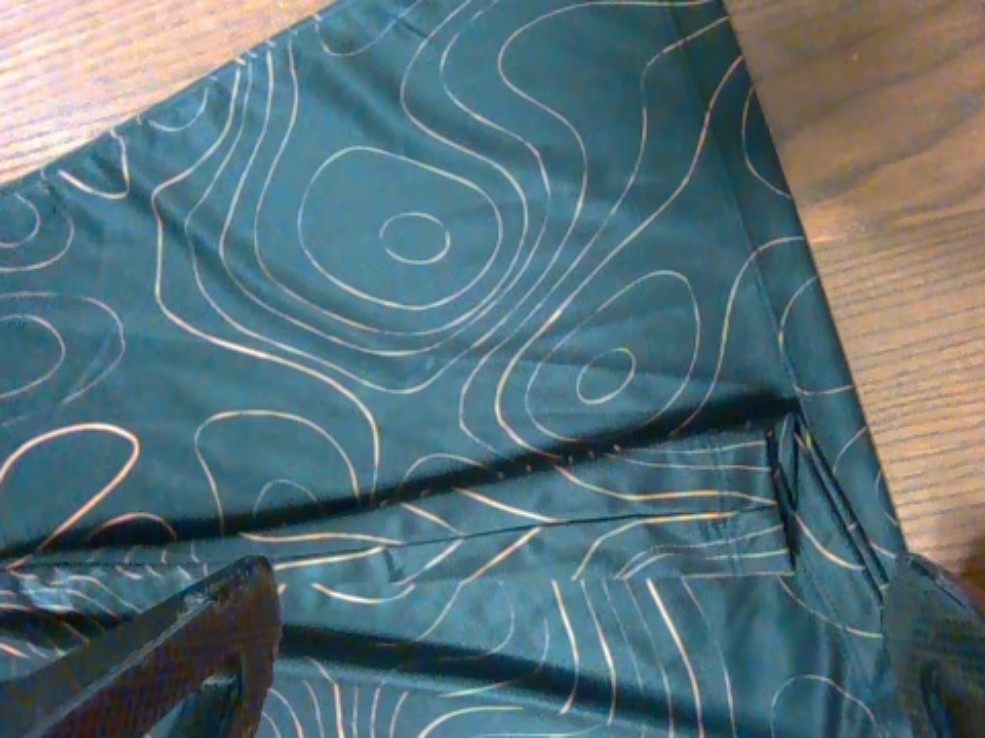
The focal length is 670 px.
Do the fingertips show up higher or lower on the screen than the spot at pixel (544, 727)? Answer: In the 2D image, the fingertips appear higher than the spot at pixel (544, 727).
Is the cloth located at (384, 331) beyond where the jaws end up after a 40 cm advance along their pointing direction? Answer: No
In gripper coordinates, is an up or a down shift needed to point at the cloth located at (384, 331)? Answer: It's down in the gripper's frame.
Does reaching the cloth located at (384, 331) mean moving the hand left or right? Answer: I'm going with left.
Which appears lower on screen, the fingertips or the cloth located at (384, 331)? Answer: In the picture, the fingertips appear lower than the cloth located at (384, 331).
